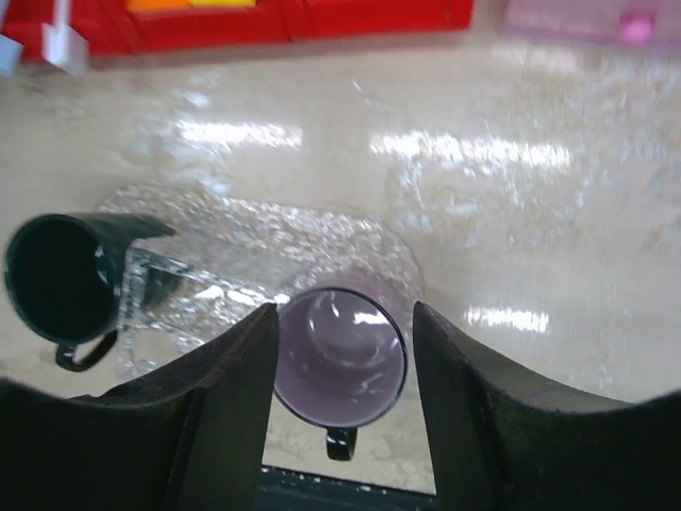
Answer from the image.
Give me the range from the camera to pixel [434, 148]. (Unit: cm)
30.7 centimeters
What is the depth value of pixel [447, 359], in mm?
94 millimeters
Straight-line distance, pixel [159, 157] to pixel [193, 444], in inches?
12.9 inches
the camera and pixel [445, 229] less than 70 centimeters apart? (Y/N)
Y
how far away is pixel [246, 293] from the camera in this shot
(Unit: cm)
26.0 centimeters
